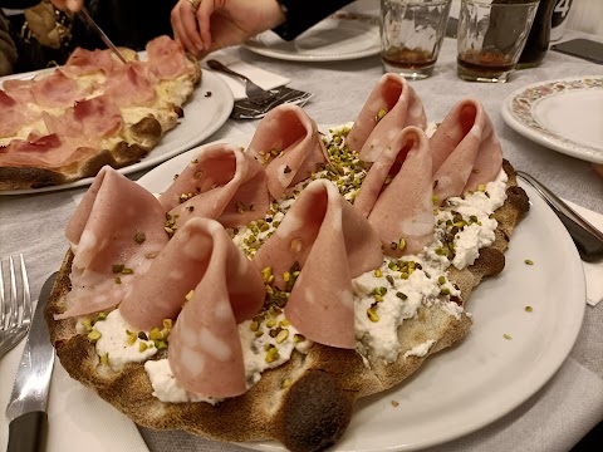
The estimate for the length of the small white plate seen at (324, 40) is 19 cm.
